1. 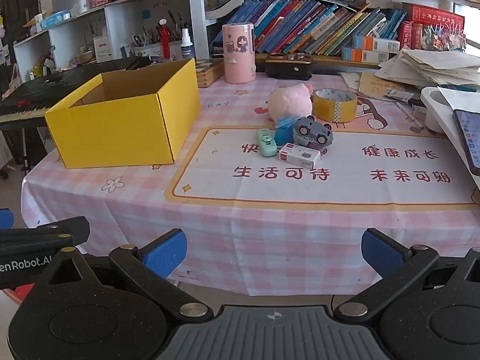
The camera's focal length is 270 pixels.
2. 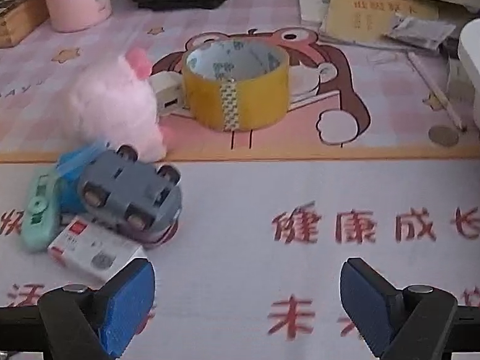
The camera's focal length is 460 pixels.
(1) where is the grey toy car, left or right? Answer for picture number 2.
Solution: left
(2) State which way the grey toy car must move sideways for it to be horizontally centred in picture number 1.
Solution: left
